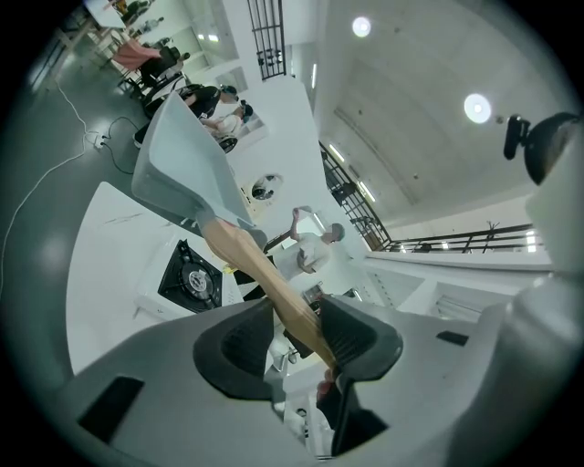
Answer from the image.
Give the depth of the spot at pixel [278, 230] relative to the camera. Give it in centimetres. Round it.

Around 231 centimetres.

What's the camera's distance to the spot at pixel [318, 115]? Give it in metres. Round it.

Around 5.15 metres.

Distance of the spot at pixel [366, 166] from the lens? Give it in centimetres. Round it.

Around 579 centimetres.

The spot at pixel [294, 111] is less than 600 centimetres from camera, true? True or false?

True.

